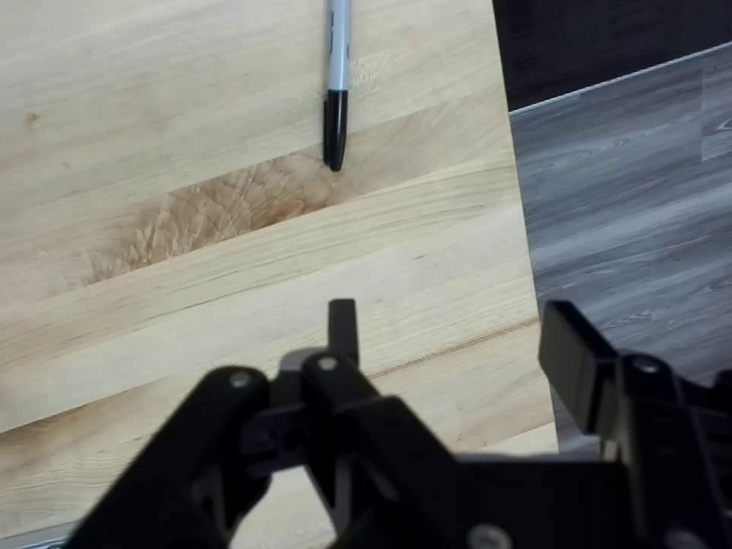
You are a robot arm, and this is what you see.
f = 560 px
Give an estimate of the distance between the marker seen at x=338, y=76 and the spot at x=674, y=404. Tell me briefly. The marker seen at x=338, y=76 and the spot at x=674, y=404 sit about 29.2 cm from each other.
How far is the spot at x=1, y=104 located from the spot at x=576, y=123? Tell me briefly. The Euclidean distance from the spot at x=1, y=104 to the spot at x=576, y=123 measures 127.3 cm.
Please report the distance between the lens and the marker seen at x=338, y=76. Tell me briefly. The marker seen at x=338, y=76 has a depth from the camera of 34.5 cm.
